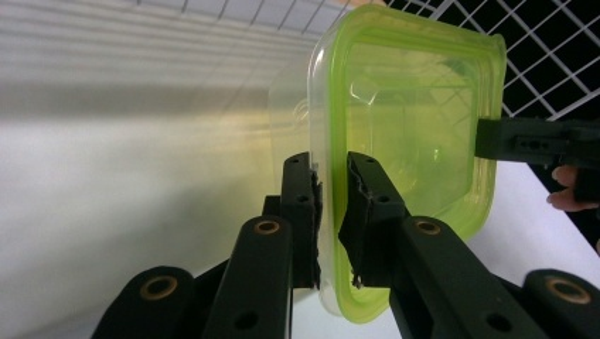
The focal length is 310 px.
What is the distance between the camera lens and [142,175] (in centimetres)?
12.8

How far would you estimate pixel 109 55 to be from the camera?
5.89 inches

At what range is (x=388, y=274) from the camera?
81 millimetres

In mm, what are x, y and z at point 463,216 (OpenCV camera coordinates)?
(108, 31, 203)

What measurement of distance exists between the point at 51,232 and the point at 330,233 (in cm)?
9.3

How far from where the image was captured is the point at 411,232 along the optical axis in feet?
0.23

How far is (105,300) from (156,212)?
35 mm

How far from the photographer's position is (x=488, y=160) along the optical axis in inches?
7.56

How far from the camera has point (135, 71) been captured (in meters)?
0.15

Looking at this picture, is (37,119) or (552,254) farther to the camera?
(552,254)

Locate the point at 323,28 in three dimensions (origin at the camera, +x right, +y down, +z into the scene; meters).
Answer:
(0.021, -0.125, 0.271)

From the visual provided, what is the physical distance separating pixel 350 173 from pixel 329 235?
0.02 m

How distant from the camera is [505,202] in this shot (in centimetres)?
33.0

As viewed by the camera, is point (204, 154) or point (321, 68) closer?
point (321, 68)

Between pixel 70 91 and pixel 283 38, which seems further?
pixel 283 38

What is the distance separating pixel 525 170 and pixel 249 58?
407mm

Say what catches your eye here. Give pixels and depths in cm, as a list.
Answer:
- container [408,120]: 17.7 cm

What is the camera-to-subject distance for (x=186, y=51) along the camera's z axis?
0.583ft
